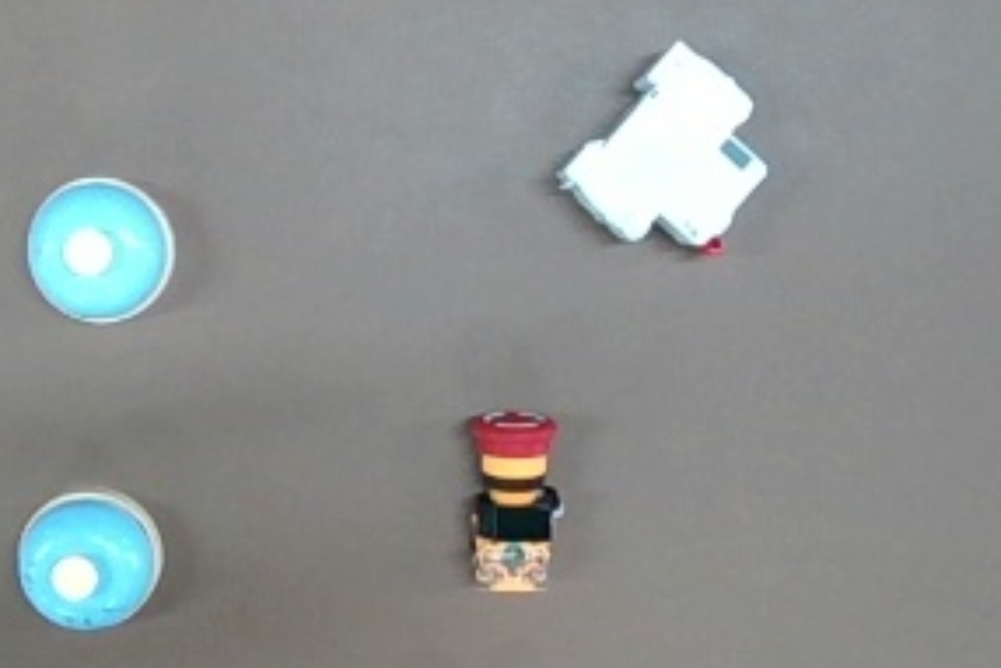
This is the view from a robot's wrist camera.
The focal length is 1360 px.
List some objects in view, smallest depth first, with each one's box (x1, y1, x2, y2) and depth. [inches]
- blue round cup: [28, 178, 175, 325], 22.3 in
- white toy car: [556, 42, 770, 248], 22.6 in
- blue round cup: [18, 490, 164, 630], 23.1 in
- small toy figure: [469, 413, 564, 591], 23.7 in

